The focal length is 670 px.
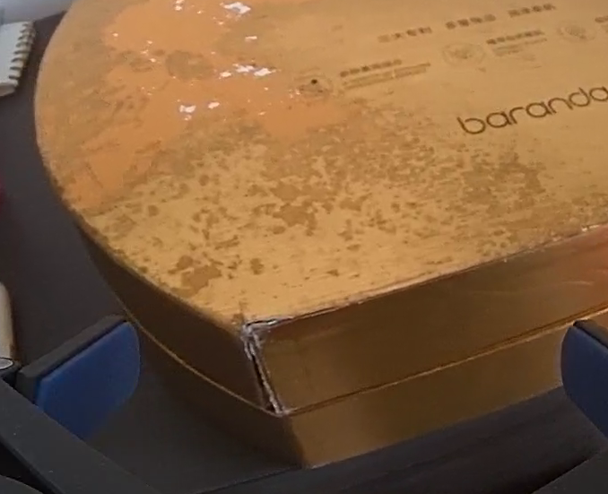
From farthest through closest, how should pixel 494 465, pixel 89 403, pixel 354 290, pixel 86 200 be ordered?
pixel 494 465, pixel 86 200, pixel 354 290, pixel 89 403

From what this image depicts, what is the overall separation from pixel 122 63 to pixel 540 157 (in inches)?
6.70

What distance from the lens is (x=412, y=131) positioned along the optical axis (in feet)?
0.708

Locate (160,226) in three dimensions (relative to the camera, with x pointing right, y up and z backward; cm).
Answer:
(-4.4, 0.6, -20.3)

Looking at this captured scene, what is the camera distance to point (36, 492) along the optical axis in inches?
2.67

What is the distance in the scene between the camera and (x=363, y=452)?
0.245 m

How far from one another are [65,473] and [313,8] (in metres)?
0.239

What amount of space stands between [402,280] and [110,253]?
0.291 feet

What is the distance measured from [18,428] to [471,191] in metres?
0.150

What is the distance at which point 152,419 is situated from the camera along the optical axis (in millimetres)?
269

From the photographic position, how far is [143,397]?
275 mm

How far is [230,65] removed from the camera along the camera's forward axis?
0.253 meters

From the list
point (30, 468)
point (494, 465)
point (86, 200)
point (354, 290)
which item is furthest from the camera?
point (494, 465)

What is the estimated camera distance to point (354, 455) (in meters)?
0.244

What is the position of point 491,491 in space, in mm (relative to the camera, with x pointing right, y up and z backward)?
(94, -128, -322)

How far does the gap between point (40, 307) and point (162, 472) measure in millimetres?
117

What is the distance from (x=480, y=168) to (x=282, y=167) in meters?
0.062

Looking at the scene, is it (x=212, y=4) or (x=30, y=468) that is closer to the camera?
(x=30, y=468)

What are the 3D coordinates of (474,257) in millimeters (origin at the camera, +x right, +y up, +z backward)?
(47, -3, -181)

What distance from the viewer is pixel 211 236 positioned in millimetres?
198

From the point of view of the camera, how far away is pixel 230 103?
0.778 feet

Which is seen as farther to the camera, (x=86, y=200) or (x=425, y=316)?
(x=86, y=200)

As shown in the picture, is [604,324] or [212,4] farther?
[212,4]
